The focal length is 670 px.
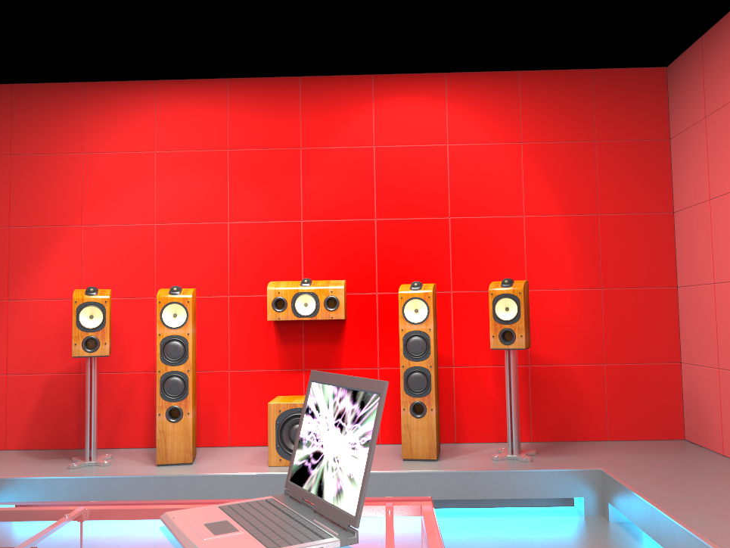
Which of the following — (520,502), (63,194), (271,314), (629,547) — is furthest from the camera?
(63,194)

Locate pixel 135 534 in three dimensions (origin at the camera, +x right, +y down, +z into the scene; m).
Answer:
(-0.43, 0.49, 1.27)

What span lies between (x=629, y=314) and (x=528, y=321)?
0.87 metres

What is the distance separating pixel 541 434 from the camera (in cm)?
441

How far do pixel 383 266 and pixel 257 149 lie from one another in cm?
117

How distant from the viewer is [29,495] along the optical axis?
12.1ft

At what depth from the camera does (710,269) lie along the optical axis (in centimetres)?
399

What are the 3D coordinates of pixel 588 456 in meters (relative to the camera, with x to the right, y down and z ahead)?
(1.32, 1.07, 3.95)

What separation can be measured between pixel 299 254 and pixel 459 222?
3.60 ft

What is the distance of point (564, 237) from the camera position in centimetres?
449

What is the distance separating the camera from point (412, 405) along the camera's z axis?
12.9 feet

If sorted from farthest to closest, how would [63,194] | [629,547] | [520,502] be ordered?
[63,194] > [520,502] > [629,547]

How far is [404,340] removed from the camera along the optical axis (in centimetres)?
396

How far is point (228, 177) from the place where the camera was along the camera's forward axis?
15.0ft

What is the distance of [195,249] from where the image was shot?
4.55m

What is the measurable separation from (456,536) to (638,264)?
7.36 feet

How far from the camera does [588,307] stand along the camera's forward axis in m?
4.45

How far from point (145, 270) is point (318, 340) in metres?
1.26

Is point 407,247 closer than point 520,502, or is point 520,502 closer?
point 520,502

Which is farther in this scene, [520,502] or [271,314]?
[271,314]

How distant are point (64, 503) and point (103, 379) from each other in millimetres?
3205

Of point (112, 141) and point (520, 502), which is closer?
point (520, 502)

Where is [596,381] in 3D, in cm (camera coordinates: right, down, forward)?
(153, 71, 442)
